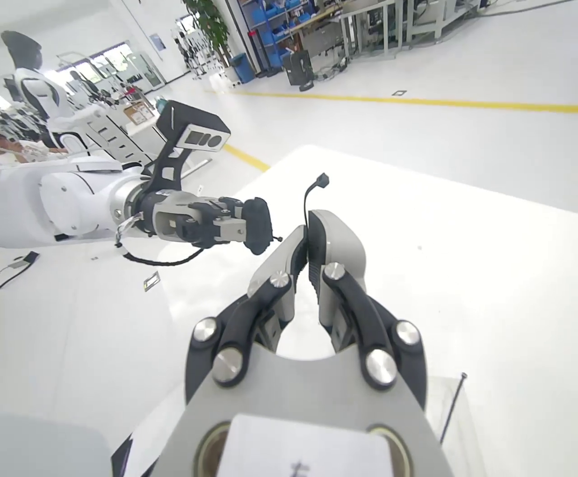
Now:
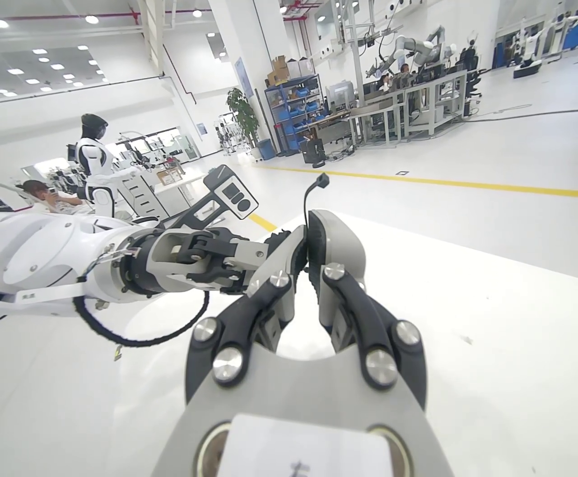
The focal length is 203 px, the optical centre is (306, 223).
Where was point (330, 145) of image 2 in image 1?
[318, 59]
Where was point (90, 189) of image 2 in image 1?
[55, 135]
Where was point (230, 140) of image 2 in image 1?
[196, 57]
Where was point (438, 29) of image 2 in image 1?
out of view
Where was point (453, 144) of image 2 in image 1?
[460, 50]
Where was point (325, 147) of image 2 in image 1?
[312, 62]
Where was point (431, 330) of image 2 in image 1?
[394, 243]
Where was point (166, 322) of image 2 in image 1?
[188, 255]
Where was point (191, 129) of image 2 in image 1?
[144, 43]
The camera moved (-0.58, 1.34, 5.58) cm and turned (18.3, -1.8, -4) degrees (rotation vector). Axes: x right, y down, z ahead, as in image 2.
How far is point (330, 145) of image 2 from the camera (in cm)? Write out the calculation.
Match in image 1: (318, 59)
Lens distortion: small
Without the rotation = (318, 59) rotated by (-18.3, 1.8, 4) degrees = (329, 147)
Parallax in y = 147 − 145 = 2 px, too small to triangulate
Estimated depth ≈ 426.5 cm
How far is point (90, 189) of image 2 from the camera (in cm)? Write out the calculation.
Match in image 1: (55, 135)
Lens distortion: small
Without the rotation = (55, 135) rotated by (-18.3, 1.8, 4) degrees = (95, 192)
Parallax in x = 95 − 90 = 5 px, too small to triangulate
Estimated depth ≈ 219.8 cm
